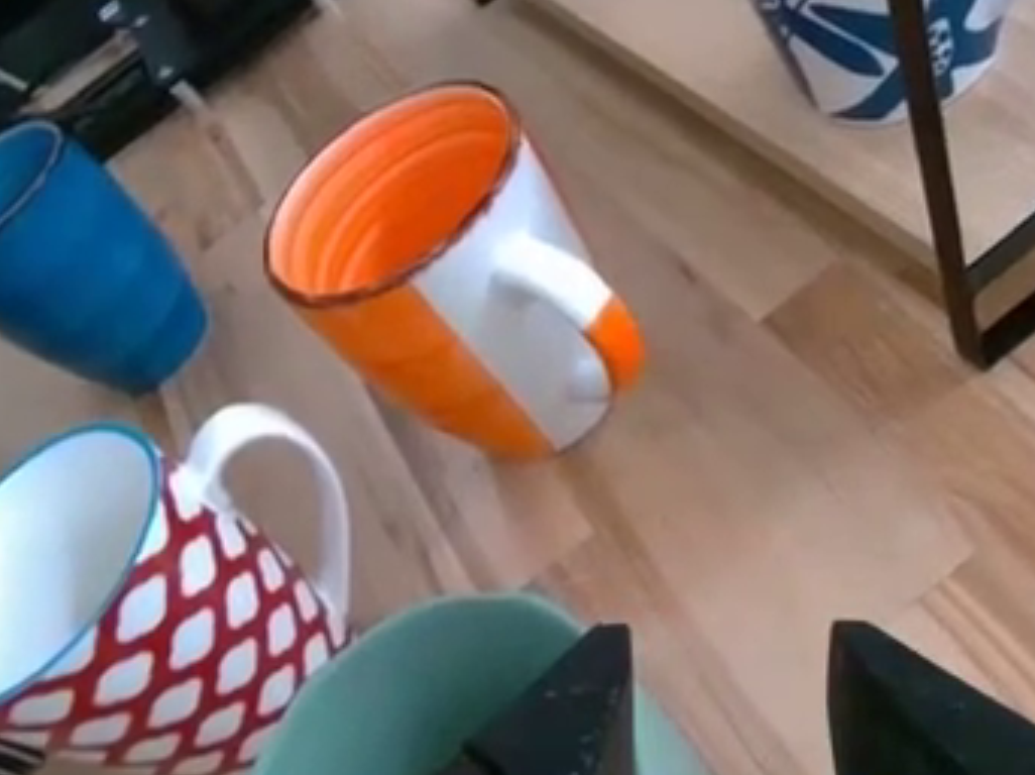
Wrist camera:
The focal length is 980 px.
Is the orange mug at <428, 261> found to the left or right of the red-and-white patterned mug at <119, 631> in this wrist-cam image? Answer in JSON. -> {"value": "right"}
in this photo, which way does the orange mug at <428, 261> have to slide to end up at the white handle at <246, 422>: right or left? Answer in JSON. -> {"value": "left"}
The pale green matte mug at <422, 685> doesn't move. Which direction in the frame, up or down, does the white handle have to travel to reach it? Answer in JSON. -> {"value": "down"}
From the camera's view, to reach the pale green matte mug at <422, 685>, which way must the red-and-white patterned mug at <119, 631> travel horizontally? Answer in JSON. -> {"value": "right"}
